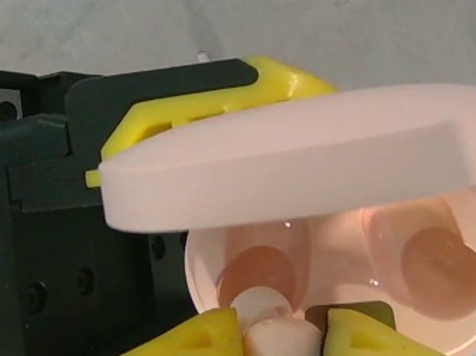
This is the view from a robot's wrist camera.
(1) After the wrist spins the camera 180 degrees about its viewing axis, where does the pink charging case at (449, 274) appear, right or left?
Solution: left
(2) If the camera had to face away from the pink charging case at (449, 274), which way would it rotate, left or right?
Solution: left
